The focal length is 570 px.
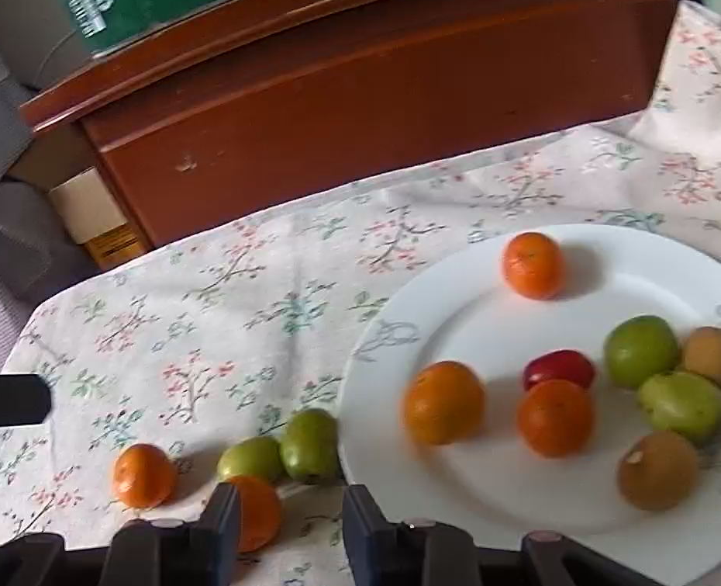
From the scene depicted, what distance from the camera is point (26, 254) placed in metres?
0.552

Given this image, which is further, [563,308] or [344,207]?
[344,207]

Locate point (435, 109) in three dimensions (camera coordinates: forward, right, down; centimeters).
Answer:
(37.7, 5.2, -12.4)

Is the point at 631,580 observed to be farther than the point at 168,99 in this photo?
No

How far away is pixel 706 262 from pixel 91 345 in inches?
15.73

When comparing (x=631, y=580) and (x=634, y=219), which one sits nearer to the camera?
(x=631, y=580)

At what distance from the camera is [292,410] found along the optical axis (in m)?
0.280

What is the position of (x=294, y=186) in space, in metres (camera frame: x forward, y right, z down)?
(0.413, -0.047, -0.077)

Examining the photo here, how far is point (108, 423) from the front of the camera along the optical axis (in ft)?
1.039

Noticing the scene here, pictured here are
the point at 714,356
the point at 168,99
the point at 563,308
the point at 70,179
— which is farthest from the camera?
the point at 70,179

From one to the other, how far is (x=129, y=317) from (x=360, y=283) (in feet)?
0.591

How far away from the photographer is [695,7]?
272mm

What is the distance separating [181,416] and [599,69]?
0.349 meters

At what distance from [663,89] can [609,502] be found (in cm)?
28.4

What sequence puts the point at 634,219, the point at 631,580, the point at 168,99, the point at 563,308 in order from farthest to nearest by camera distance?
the point at 168,99 → the point at 634,219 → the point at 563,308 → the point at 631,580

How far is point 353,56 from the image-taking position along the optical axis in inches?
13.80

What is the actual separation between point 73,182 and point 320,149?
30.3 cm

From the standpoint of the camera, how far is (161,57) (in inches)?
13.06

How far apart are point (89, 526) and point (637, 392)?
270 mm

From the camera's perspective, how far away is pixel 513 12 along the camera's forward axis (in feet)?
1.081

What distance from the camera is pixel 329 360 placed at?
0.301 m

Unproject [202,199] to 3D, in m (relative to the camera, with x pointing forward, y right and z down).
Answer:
(0.416, -0.115, -0.071)

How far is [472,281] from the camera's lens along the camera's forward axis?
11.72 inches
